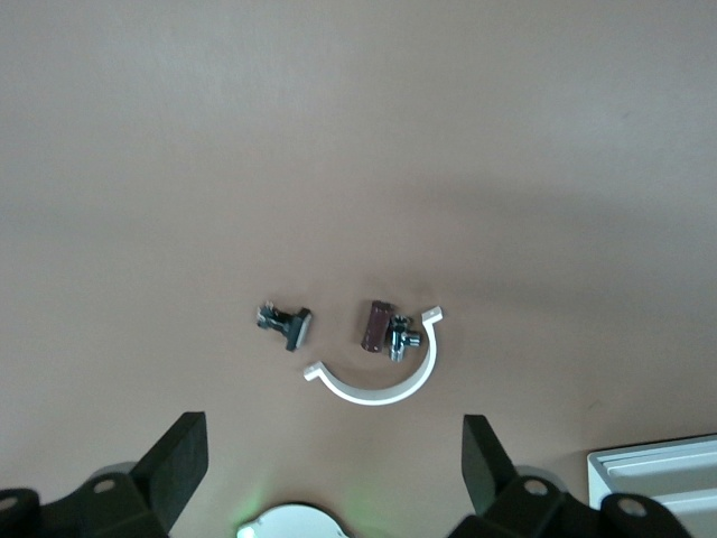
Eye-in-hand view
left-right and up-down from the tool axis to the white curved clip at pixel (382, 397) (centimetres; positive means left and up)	[-3.7, -14.1]
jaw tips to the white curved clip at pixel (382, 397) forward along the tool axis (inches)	16.2
